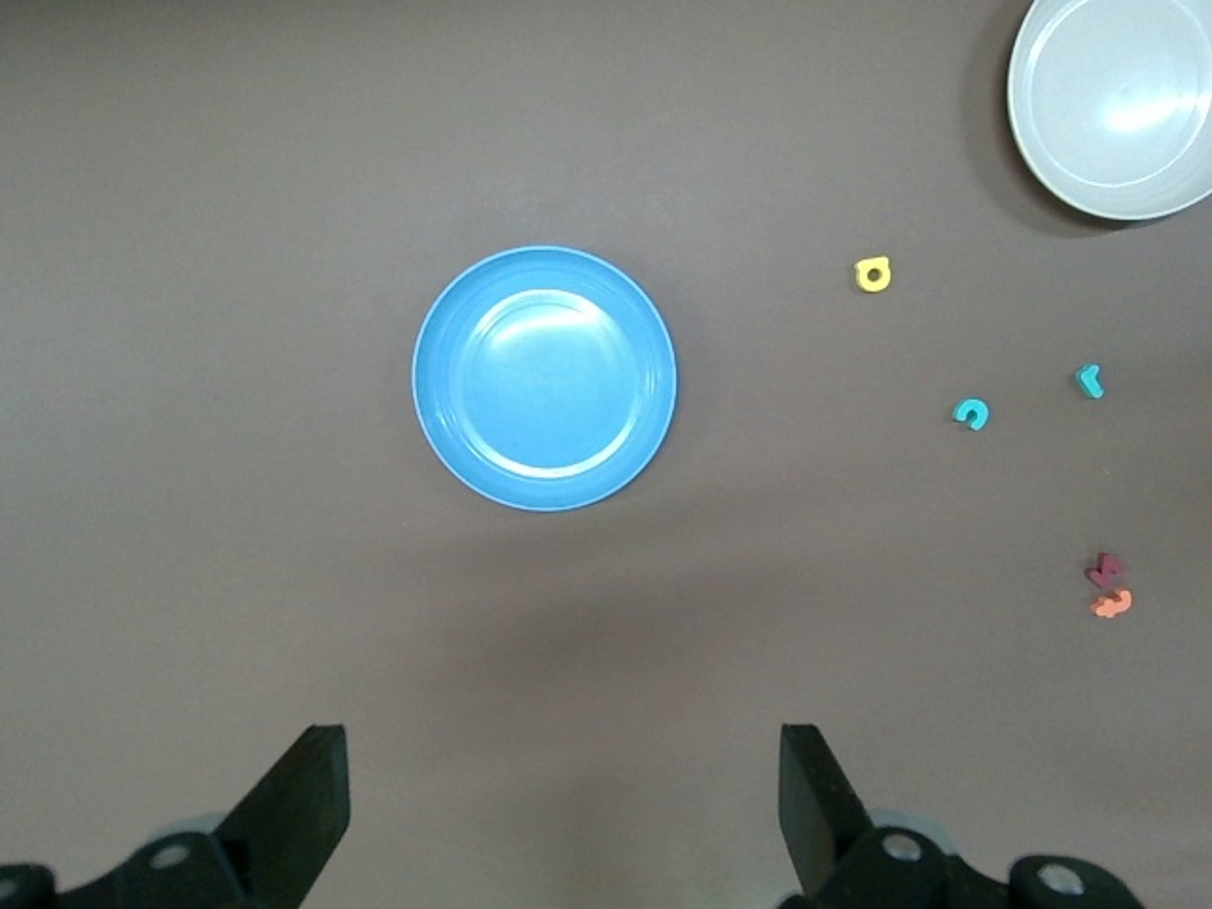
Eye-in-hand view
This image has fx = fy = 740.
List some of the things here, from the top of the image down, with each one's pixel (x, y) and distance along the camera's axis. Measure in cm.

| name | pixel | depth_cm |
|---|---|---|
| white plate | [1108, 101] | 54.5 |
| blue plate | [544, 377] | 56.3 |

